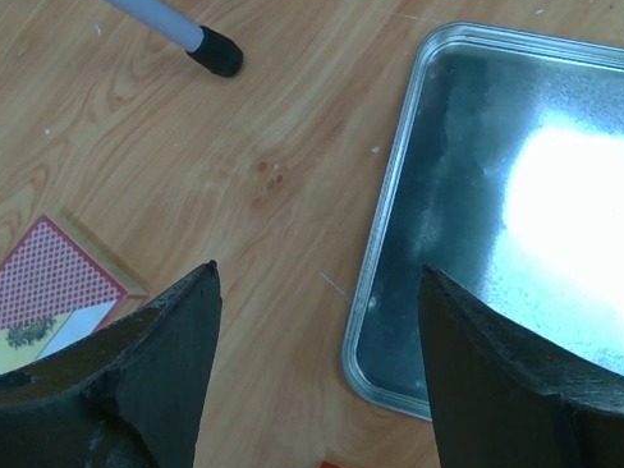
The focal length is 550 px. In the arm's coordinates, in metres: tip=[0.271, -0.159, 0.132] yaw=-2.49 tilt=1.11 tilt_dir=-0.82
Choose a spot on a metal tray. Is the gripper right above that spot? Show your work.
Metal tray: at (609, 187)
Going straight down, the gripper lands at: (366, 299)
Gap right in the image ≈ 0.112 m
Gap up in the image ≈ 0.051 m
Image right, in the arm's axes = (cos(yaw), sin(yaw)) = (cos(-2.49), sin(-2.49)) = (-0.795, -0.606)
Image up, in the arm's axes = (-sin(yaw), cos(yaw)) = (0.606, -0.795)
Move = gap right × image right + gap up × image up = 0.112 × (-0.795, -0.606) + 0.051 × (0.606, -0.795) = (-0.058, -0.108) m
New position = tip + move = (0.271, -0.159) + (-0.058, -0.108) = (0.213, -0.267) m
Length of the move = √((-0.058)² + (-0.108)²) = 0.123 m
Lined up (within 0.02 m)? 0.123 ≥ 0.02, so no
